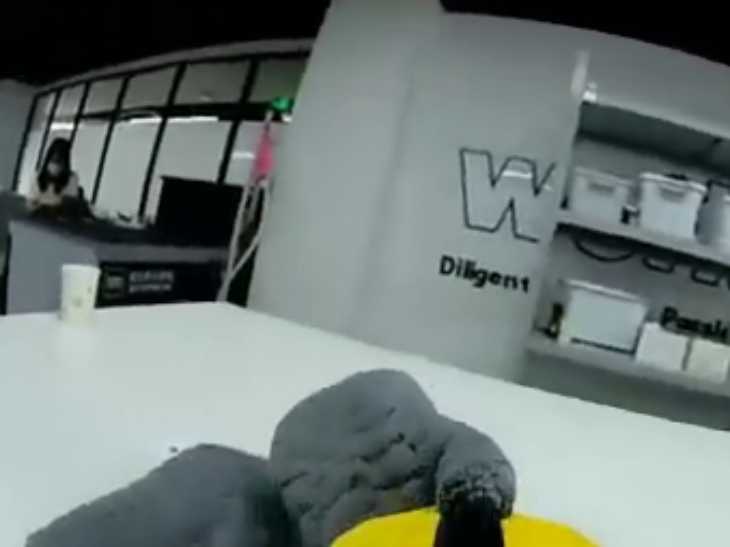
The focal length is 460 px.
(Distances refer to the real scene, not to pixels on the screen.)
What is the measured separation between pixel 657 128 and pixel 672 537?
6.679 feet

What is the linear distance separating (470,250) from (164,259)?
1.723 metres

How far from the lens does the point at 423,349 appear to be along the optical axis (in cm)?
260.1

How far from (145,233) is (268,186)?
0.816m

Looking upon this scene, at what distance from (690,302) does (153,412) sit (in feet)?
8.440

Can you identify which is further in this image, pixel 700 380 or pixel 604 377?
pixel 604 377

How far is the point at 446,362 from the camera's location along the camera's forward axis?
2550 millimetres

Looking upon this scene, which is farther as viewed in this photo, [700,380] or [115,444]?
[700,380]

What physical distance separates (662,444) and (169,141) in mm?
4477

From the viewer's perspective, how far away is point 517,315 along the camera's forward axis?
2415mm

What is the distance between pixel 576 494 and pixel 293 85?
3.736 m

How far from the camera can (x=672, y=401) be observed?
197.8 centimetres

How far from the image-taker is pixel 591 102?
174.4 centimetres

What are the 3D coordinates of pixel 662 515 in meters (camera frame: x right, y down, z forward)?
(0.291, 0.248, 0.341)

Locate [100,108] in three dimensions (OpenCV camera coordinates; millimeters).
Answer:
(-3193, -1925, 4448)

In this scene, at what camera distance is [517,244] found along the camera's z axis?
2434 millimetres

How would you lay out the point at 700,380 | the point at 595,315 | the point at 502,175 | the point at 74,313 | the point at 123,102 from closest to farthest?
the point at 74,313 < the point at 700,380 < the point at 595,315 < the point at 502,175 < the point at 123,102

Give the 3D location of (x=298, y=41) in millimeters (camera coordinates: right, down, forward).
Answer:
(-623, -1890, 3389)

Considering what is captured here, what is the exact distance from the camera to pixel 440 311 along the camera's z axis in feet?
8.457

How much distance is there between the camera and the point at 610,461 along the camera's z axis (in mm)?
483

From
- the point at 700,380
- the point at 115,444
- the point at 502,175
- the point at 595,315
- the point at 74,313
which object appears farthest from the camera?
the point at 502,175

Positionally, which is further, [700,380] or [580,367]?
[580,367]

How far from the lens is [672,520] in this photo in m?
0.331
